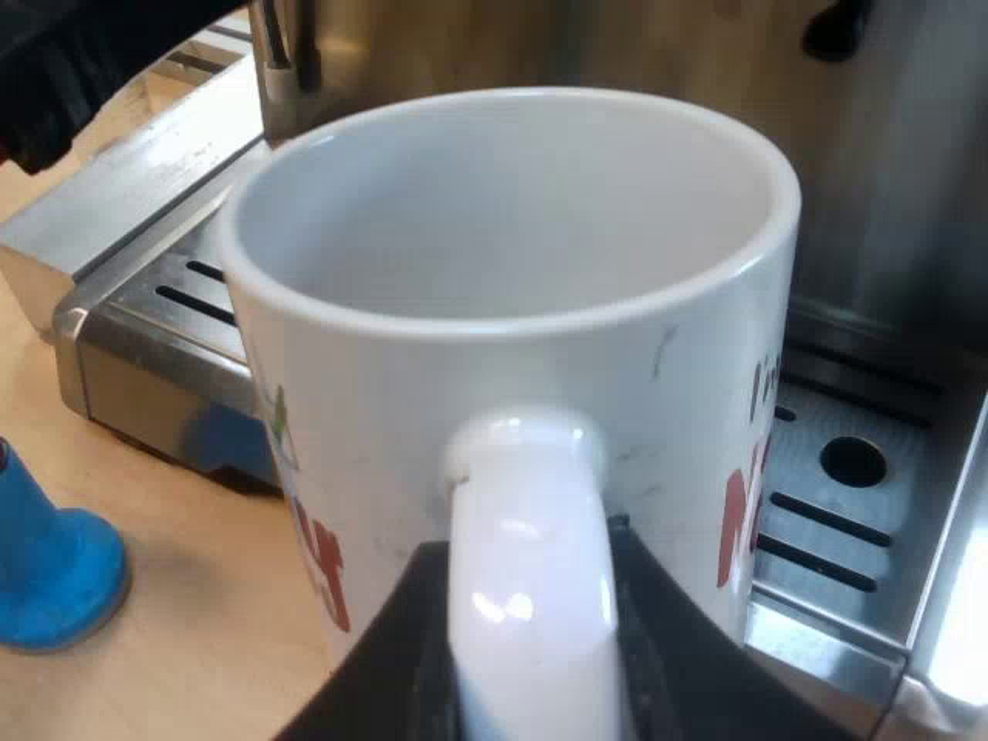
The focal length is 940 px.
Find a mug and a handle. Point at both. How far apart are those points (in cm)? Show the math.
Mug: at (510, 294), depth ≈ 17.8 cm
Handle: at (525, 571), depth ≈ 9.2 cm
Offset across the image ≈ 3.6 cm
Depth offset = 17.8 - 9.2 = 8.6 cm
Straight-line distance = sqrt(offset across the image^2 + depth offset^2) = sqrt(3.6^2 + 8.6^2) = 9.3 cm
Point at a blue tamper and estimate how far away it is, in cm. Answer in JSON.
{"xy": [47, 564], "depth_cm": 30.2}
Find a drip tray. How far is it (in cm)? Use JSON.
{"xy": [865, 510], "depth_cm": 27.5}
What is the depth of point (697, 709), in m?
0.07
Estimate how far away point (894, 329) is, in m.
0.31
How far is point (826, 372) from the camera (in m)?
0.31
